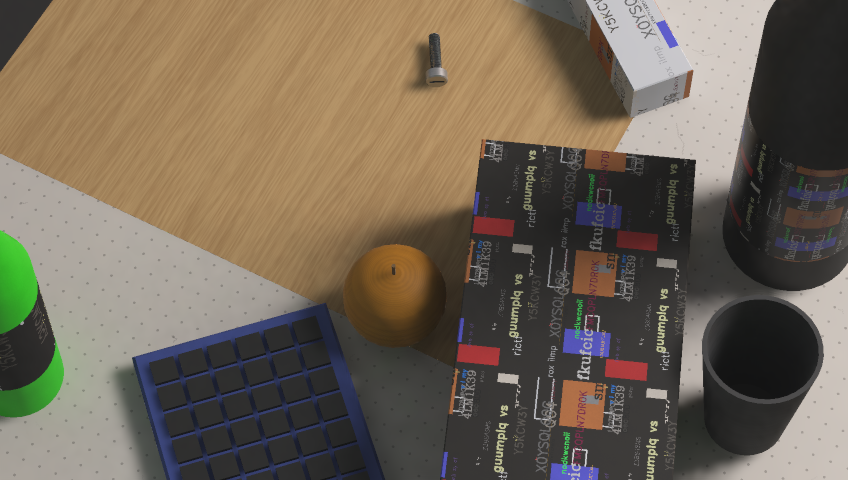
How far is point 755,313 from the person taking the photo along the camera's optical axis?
146.8 centimetres

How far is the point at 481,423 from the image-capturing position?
1.433 metres

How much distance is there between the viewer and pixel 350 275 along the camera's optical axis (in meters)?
1.524

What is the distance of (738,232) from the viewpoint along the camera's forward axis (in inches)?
61.00

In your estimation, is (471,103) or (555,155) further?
(471,103)

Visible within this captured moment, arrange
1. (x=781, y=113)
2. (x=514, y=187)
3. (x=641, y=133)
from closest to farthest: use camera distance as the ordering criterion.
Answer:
1. (x=781, y=113)
2. (x=514, y=187)
3. (x=641, y=133)

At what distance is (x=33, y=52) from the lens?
1664 mm

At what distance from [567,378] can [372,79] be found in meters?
0.308

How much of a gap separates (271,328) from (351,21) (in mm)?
254

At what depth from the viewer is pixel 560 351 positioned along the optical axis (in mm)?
1456

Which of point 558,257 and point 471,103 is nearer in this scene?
point 558,257

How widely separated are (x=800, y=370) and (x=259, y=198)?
38.2 cm

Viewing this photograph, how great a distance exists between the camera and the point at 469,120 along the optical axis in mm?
1635

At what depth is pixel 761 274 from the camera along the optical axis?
1.563 metres

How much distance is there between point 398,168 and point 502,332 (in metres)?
0.198

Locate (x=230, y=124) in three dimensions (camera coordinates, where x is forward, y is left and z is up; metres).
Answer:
(1.635, 0.132, 0.079)

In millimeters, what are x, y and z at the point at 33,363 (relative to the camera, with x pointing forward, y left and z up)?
(1481, 241, -76)
